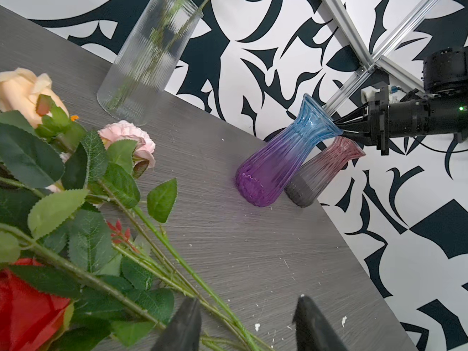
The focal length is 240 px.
1. Suppose a calibration error shifted a marker from the red rose located at (8, 319) to the purple vase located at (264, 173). In which direction is the shift, right or left?
right
2. If the gripper ignored the item closer to the image's bottom edge, which of the purple vase or the red rose located at (8, 319) would it pick?
the purple vase
3. Suppose the red rose located at (8, 319) gets flicked horizontally so it leaves the picture as soon as possible. Does it go left or right?
left
4. If the red rose located at (8, 319) is ranked as more distant from the camera than the purple vase, is that ranking correct or wrong?
wrong
5. A laser rangefinder at the camera fires one pulse that strikes both the purple vase and the red rose located at (8, 319). Does the reflection off the purple vase come back earlier?
no
